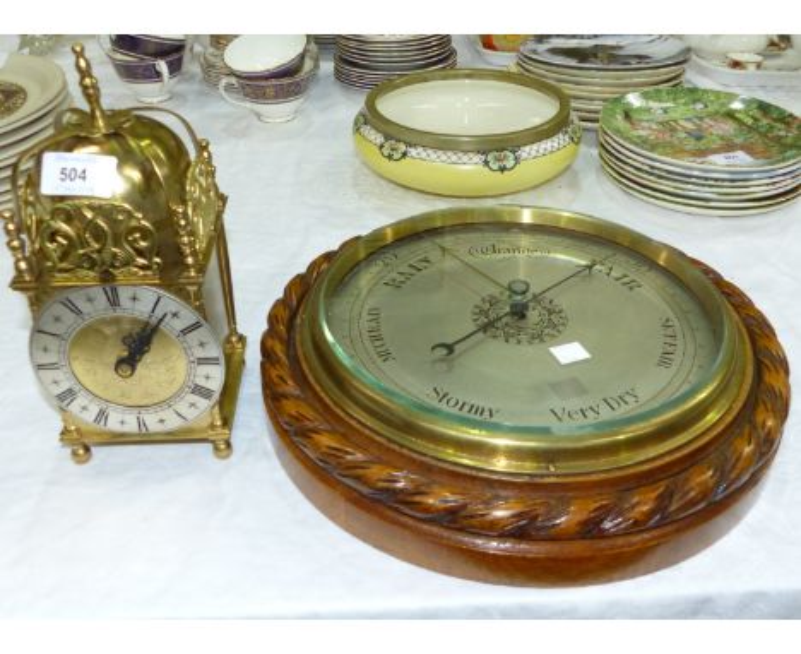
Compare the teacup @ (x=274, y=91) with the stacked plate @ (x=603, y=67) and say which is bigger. The stacked plate
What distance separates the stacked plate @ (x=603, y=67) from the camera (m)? 1.41 metres
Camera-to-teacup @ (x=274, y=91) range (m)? 1.46 metres
